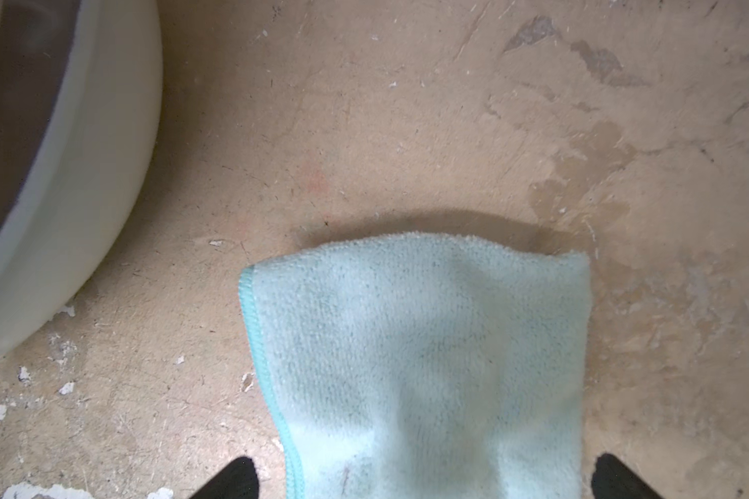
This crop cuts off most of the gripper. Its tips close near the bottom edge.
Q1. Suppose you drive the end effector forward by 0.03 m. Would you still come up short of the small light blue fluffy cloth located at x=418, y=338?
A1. yep

